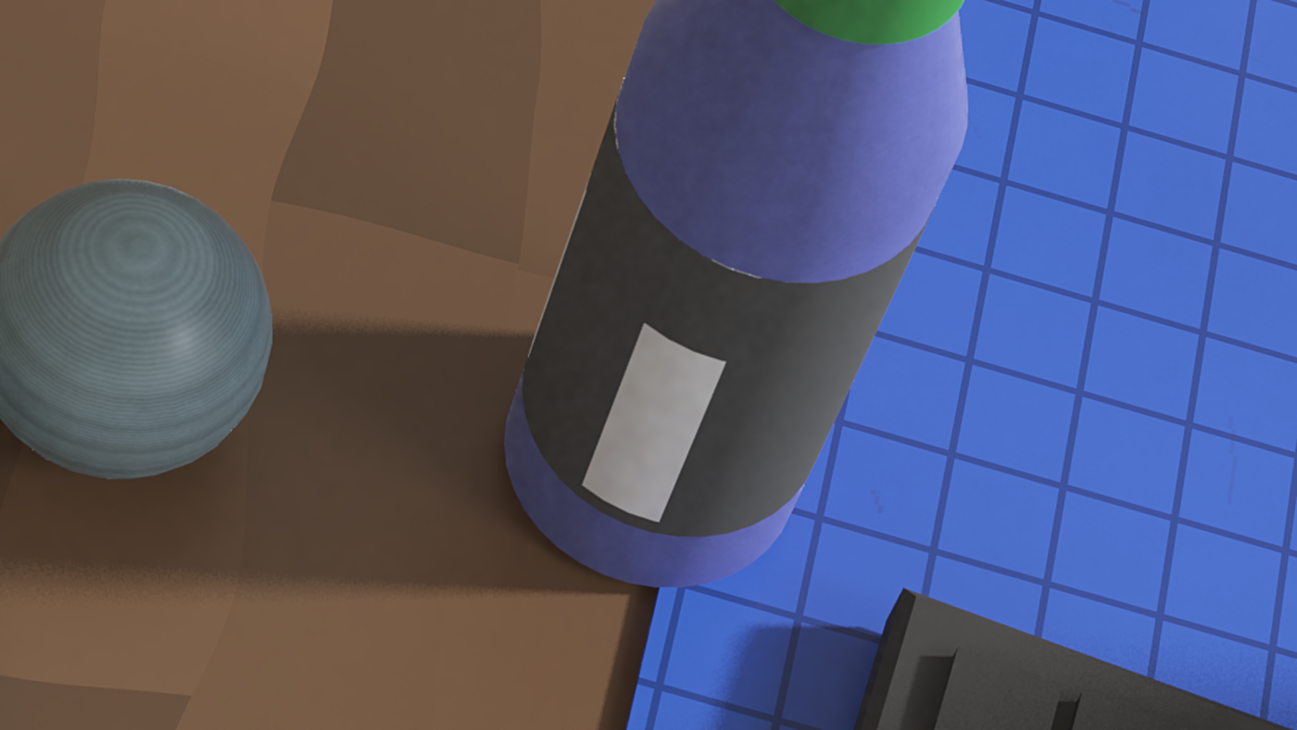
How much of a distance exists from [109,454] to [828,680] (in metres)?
0.111

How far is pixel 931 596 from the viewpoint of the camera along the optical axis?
641mm

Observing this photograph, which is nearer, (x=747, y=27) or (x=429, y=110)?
(x=747, y=27)

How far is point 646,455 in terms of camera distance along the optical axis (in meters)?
0.604

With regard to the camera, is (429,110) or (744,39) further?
(429,110)

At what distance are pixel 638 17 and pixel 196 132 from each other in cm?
7.7

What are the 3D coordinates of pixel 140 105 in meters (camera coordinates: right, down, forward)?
(-0.078, -0.040, 0.662)

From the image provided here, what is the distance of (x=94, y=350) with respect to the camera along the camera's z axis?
0.593 m

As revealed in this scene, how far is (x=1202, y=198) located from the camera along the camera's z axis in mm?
693

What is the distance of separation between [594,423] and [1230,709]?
0.104 meters

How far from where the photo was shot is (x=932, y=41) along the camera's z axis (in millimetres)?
543

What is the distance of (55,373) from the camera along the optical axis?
59.5cm

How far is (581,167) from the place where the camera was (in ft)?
2.210

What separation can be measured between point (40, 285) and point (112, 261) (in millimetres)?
11

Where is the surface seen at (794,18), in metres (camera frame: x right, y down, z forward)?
(0.018, -0.043, 0.537)

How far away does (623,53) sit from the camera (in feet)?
2.256
